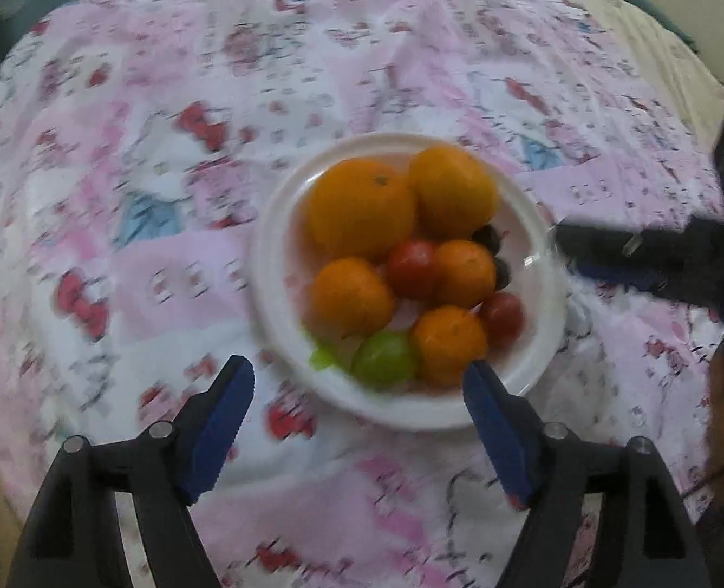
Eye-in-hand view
depth from camera for the point at [111, 163]
Roughly is fine.
Answer:
It's roughly 18 centimetres from the lens.
Estimate how far the green lime at pixel [386, 357] lies from the white plate at pixel [537, 367] in the physical scene. Roughly is fine.
Answer:
It's about 9 centimetres.
please estimate depth for the red tomato at pixel [503, 314]
Roughly is fine.
Answer:
I'd estimate 18 centimetres.
Which is nearer to us in this shot, the point at [580, 332] or the point at [99, 335]?
Answer:
The point at [99, 335] is closer to the camera.
